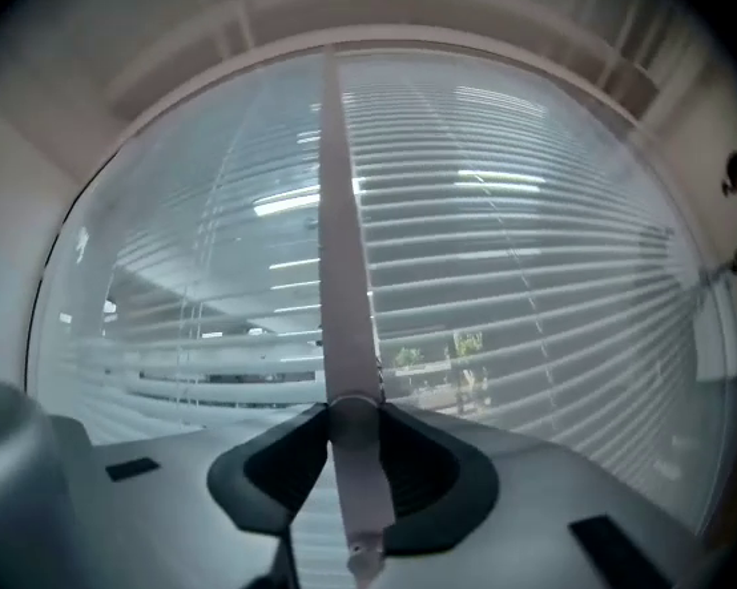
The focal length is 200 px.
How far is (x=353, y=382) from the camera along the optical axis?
109 millimetres

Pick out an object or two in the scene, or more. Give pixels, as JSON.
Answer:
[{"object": "flat tilt wand", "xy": [342, 291]}]

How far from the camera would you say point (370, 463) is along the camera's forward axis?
9.5 centimetres

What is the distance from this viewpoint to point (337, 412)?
0.099 m

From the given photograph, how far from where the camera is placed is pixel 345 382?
10.9 cm

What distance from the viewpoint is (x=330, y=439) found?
95 mm

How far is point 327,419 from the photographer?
9.7 cm

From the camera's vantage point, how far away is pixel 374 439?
0.317 feet
